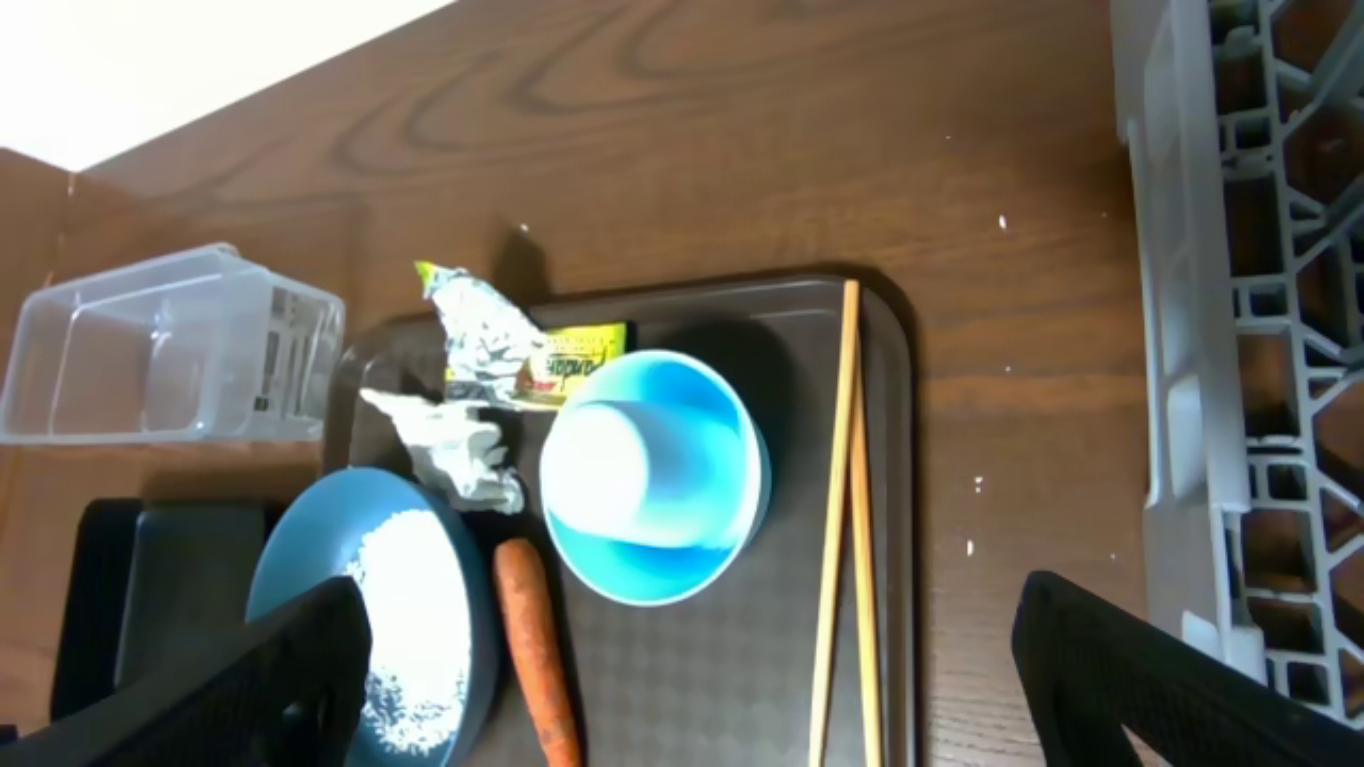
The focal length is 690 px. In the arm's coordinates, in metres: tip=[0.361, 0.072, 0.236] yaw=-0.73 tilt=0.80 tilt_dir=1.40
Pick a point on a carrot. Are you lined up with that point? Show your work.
Carrot: pixel (523, 593)
Going straight down, the gripper lands at: (943, 568)
Offset right in the image: about -0.213 m
Offset up in the image: about -0.017 m
Image right, in the arm's axes = (cos(yaw), sin(yaw)) = (cos(-0.73), sin(-0.73)) = (0.745, -0.667)
Image up, in the arm's axes = (-sin(yaw), cos(yaw)) = (0.667, 0.745)
Move = offset right * image right + offset up * image up = -0.213 * (0.745, -0.667) + (-0.017) * (0.667, 0.745) = (-0.170, 0.129) m
Target = tip + move = (0.361, 0.072) + (-0.170, 0.129) = (0.191, 0.201) m
Distance to move = sqrt((-0.170)^2 + 0.129^2) = 0.213 m
Lined up (within 0.02 m)? 0.213 >= 0.02, so no
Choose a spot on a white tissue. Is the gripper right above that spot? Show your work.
White tissue: pixel (452, 439)
Going straight down, the gripper lands at: (943, 568)
Offset right in the image: about -0.279 m
Offset up in the image: about 0.071 m
Image right, in the arm's axes = (cos(yaw), sin(yaw)) = (cos(-0.73), sin(-0.73)) = (0.745, -0.667)
Image up, in the arm's axes = (-sin(yaw), cos(yaw)) = (0.667, 0.745)
Move = offset right * image right + offset up * image up = -0.279 * (0.745, -0.667) + 0.071 * (0.667, 0.745) = (-0.160, 0.239) m
Target = tip + move = (0.361, 0.072) + (-0.160, 0.239) = (0.201, 0.311) m
Distance to move = sqrt((-0.160)^2 + 0.239^2) = 0.288 m
Lined up (within 0.02 m)? 0.288 >= 0.02, so no
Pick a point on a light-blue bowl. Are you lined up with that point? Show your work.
Light-blue bowl: pixel (352, 499)
Going straight down, the gripper lands at: (943, 568)
Offset right in the image: about -0.356 m
Offset up in the image: about 0.036 m
Image right, in the arm's axes = (cos(yaw), sin(yaw)) = (cos(-0.73), sin(-0.73)) = (0.745, -0.667)
Image up, in the arm's axes = (-sin(yaw), cos(yaw)) = (0.667, 0.745)
Move = offset right * image right + offset up * image up = -0.356 * (0.745, -0.667) + 0.036 * (0.667, 0.745) = (-0.241, 0.264) m
Target = tip + move = (0.361, 0.072) + (-0.241, 0.264) = (0.120, 0.336) m
Distance to move = sqrt((-0.241)^2 + 0.264^2) = 0.357 m
Lined up (within 0.02 m)? 0.357 >= 0.02, so no
